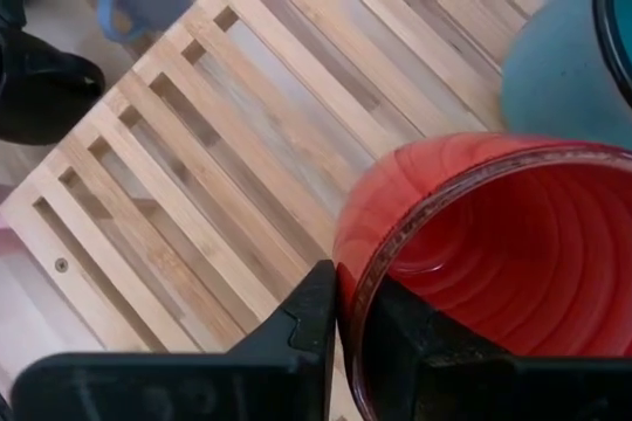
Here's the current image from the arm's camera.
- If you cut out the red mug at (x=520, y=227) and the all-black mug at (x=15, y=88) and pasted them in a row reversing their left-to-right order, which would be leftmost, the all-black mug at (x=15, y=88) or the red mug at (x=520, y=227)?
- The red mug
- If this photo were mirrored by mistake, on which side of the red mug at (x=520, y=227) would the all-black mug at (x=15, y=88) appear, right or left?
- Right
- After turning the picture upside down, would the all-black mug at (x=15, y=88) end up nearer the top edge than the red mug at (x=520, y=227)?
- No
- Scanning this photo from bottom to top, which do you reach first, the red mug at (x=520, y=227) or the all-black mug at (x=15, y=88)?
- The red mug
